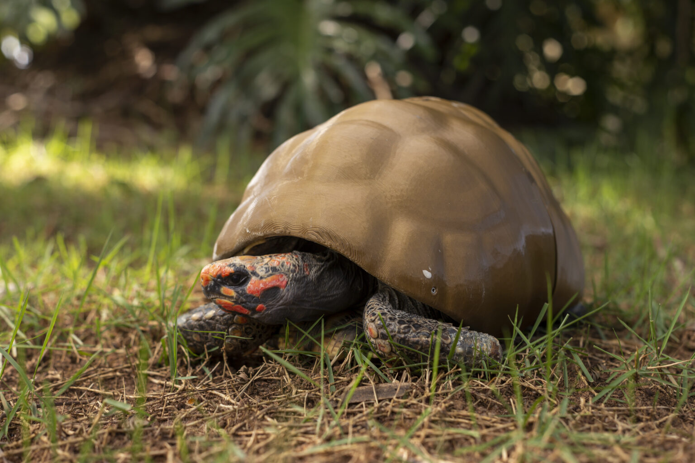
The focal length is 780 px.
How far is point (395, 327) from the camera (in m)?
0.462
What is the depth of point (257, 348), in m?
0.533
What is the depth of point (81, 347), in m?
0.555
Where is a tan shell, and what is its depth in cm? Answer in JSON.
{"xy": [420, 208], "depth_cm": 48.3}
